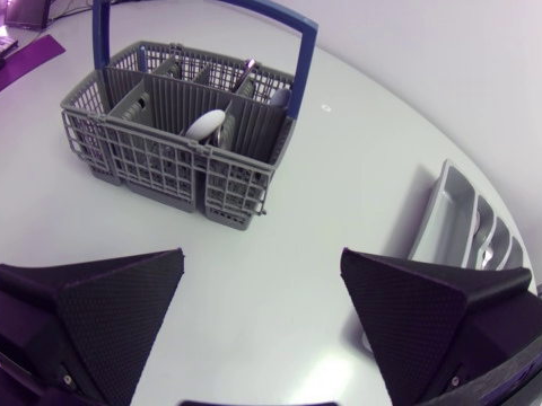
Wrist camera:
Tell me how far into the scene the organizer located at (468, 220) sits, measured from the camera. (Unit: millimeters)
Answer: 329
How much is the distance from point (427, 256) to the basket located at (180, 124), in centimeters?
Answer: 38.0
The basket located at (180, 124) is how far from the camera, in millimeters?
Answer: 266
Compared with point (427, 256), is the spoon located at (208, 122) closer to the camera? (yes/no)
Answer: Yes.
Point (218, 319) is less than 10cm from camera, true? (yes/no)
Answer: No.
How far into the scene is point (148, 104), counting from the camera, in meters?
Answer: 0.243
